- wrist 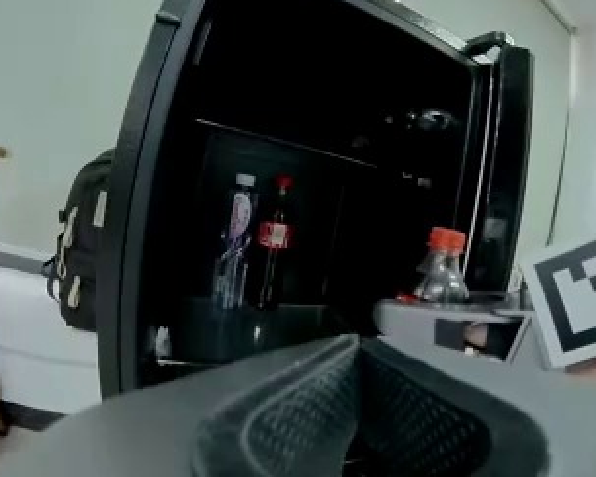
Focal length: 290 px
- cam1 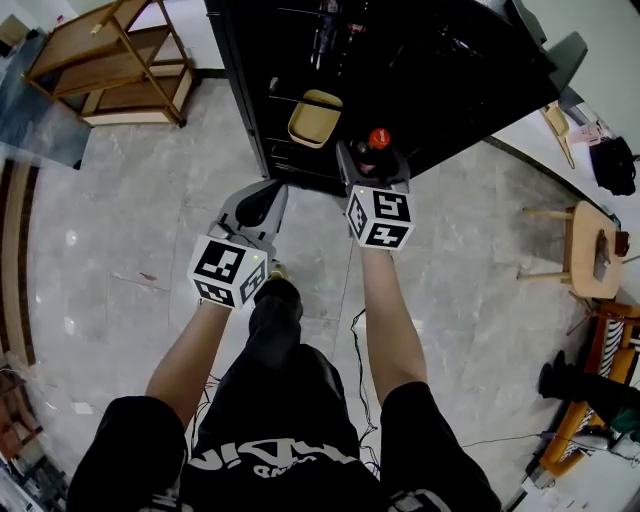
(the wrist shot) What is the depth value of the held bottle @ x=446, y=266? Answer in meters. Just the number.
0.220
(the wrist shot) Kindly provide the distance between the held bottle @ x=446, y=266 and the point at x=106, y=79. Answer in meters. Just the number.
1.019
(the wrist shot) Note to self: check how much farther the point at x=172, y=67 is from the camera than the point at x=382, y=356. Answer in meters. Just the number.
0.119
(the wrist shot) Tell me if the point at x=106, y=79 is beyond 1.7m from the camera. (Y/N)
N.
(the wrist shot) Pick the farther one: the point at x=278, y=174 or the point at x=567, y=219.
point at x=567, y=219
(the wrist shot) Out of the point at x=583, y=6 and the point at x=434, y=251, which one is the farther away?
point at x=583, y=6
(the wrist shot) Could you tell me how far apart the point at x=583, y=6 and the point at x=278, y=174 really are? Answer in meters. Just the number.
2.819
